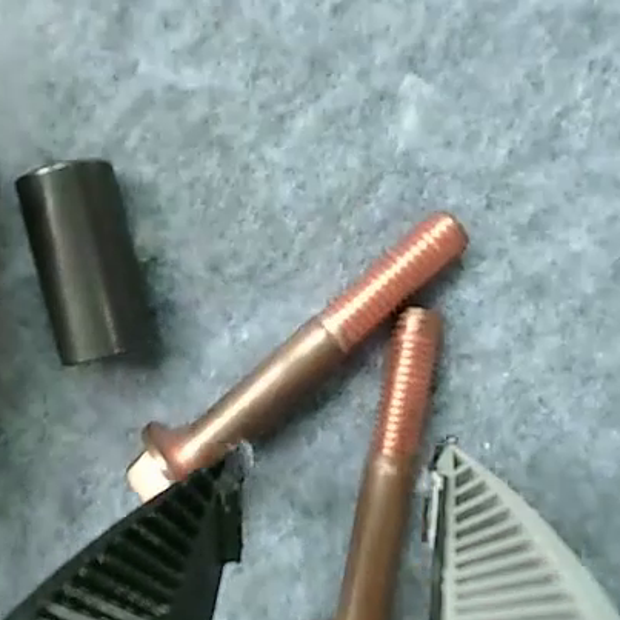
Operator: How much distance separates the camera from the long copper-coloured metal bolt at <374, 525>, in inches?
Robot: About 5.1 inches
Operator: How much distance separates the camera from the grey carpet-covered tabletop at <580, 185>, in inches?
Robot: About 5.0 inches
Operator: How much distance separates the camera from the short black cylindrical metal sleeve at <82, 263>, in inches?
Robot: About 4.8 inches
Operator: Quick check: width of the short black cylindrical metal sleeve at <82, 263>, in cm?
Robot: About 1.8 centimetres
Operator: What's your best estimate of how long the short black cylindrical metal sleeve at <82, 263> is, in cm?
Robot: About 3.5 centimetres
